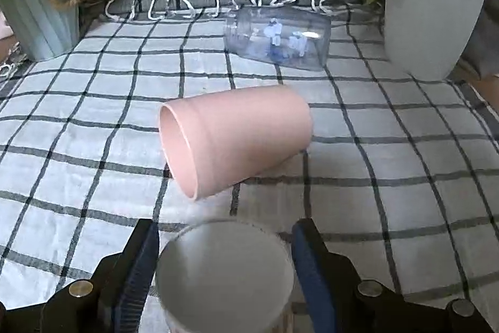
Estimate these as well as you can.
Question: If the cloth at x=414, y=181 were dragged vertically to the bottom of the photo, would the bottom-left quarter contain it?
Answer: No.

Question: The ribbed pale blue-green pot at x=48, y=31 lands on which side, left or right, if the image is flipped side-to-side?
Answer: Right.

